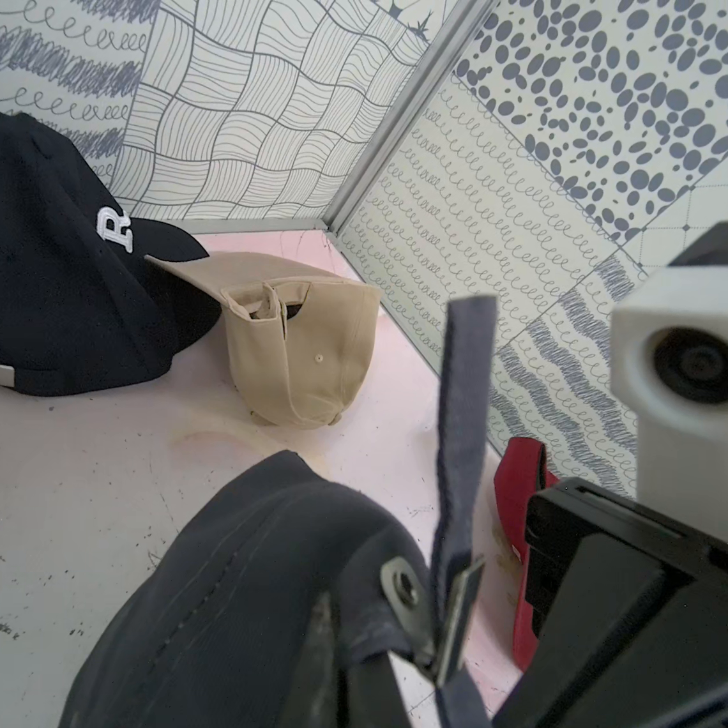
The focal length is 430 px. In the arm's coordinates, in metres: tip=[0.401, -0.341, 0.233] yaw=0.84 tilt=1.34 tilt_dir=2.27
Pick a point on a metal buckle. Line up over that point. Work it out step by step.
Metal buckle: at (460, 622)
Where the gripper would land: (342, 616)
Gap right in the picture ~ 0.008 m
Gap up in the picture ~ -0.008 m
Picture right, in the arm's axes = (cos(yaw), sin(yaw)) = (cos(0.84), sin(0.84)) = (0.667, 0.745)
Picture up, in the arm's axes = (-sin(yaw), cos(yaw)) = (-0.745, 0.667)
Move = gap right * picture right + gap up * picture up = 0.008 * (0.667, 0.745) + (-0.008) * (-0.745, 0.667) = (0.011, 0.001) m
Target = tip + move = (0.401, -0.341) + (0.011, 0.001) = (0.412, -0.340) m
Distance to move = sqrt(0.011**2 + 0.001**2) = 0.011 m
Lined up already (within 0.02 m)? 0.011 < 0.02, so yes
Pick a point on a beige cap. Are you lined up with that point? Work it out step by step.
Beige cap: at (301, 352)
Where the gripper would land: (342, 616)
Gap right in the picture ~ 0.059 m (measured in the arm's xy plane; from this camera angle, the point appears left of the landing spot)
Gap up in the picture ~ 0.301 m
Picture right, in the arm's axes = (cos(yaw), sin(yaw)) = (cos(0.84), sin(0.84)) = (0.667, 0.745)
Picture up, in the arm's axes = (-sin(yaw), cos(yaw)) = (-0.745, 0.667)
Move = gap right * picture right + gap up * picture up = 0.059 * (0.667, 0.745) + 0.301 * (-0.745, 0.667) = (-0.185, 0.245) m
Target = tip + move = (0.401, -0.341) + (-0.185, 0.245) = (0.216, -0.096) m
Distance to move = sqrt((-0.185)**2 + 0.245**2) = 0.307 m
Lined up (within 0.02 m)? 0.307 >= 0.02, so no
